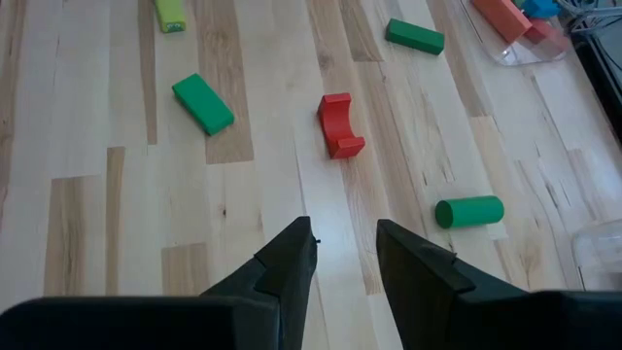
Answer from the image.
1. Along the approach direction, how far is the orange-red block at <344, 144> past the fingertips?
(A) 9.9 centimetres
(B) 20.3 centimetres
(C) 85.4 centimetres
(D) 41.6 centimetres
(B) 20.3 centimetres
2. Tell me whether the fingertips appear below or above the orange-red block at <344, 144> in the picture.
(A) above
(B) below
(B) below
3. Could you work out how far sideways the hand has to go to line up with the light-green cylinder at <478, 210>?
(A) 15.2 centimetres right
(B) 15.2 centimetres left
(A) 15.2 centimetres right
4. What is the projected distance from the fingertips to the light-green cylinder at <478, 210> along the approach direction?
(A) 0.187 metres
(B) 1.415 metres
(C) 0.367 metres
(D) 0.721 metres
(A) 0.187 metres
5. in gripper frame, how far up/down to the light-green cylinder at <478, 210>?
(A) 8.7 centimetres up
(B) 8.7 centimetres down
(B) 8.7 centimetres down
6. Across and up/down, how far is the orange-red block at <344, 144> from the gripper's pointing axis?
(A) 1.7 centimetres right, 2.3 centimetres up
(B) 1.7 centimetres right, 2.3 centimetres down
(B) 1.7 centimetres right, 2.3 centimetres down
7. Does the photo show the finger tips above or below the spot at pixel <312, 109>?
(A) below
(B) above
(A) below
